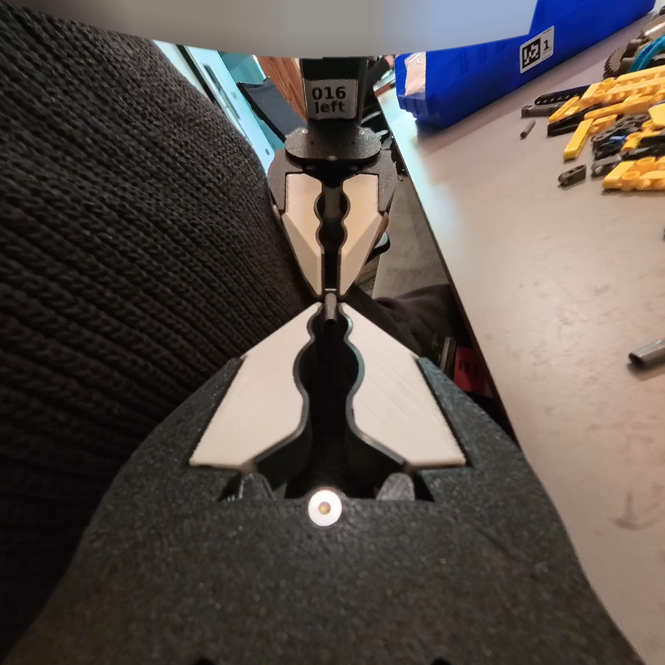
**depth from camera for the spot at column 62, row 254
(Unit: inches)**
Its depth is about 3.3 inches.

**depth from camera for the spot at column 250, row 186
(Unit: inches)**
Its depth is about 6.9 inches.

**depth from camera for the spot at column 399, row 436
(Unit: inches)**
Its depth is about 2.8 inches.

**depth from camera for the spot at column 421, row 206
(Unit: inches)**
Its depth is about 11.6 inches.

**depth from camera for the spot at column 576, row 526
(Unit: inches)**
Its depth is about 3.5 inches.

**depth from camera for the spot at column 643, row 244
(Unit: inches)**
Its depth is about 5.7 inches.

